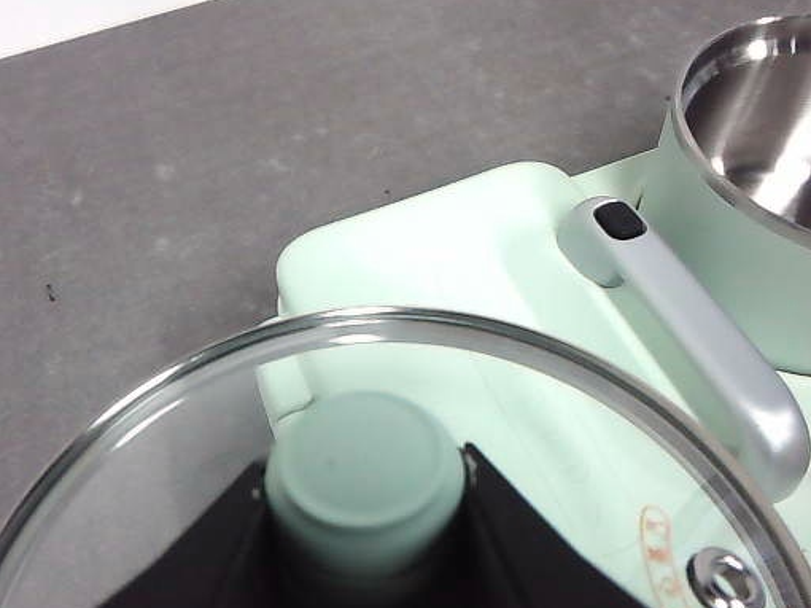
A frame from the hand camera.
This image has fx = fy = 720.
Question: Which way should the gripper drift, left or right, to bump into the lid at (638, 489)?
Answer: right

Question: If the mint-green knob and the lid were lined up directly in front of the lens without changing how far each is from it, which would be at least partly hidden, the lid or the mint-green knob?
Answer: the lid

Question: Suppose a depth sensor read the mint-green knob as exactly as far away as the lid, and the reading for the lid was accurate. Was the reading for the mint-green knob too low or too high?
Answer: too high

Question: Nudge the mint-green knob a little leftward in the picture: are the lid and the mint-green knob then further apart or closer together?
Answer: further apart

